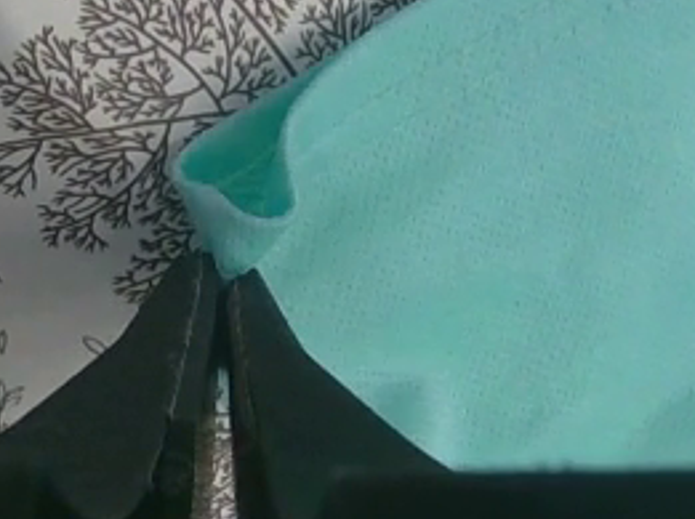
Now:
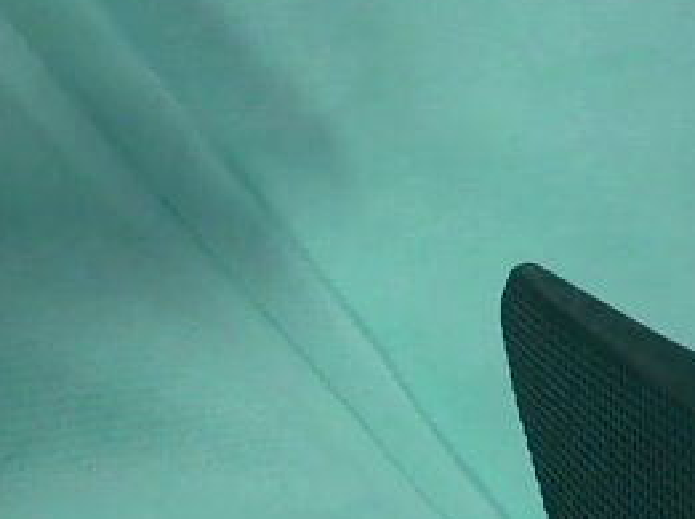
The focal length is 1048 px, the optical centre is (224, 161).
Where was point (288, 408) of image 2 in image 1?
hidden
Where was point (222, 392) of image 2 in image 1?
hidden
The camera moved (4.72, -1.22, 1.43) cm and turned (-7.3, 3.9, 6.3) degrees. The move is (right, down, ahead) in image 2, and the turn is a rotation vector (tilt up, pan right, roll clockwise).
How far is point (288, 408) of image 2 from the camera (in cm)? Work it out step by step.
Match in image 1: hidden, so can't triangulate
Depth ≈ 18.4 cm
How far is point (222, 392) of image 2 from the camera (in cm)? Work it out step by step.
Match in image 1: hidden, so can't triangulate
Depth ≈ 17.8 cm
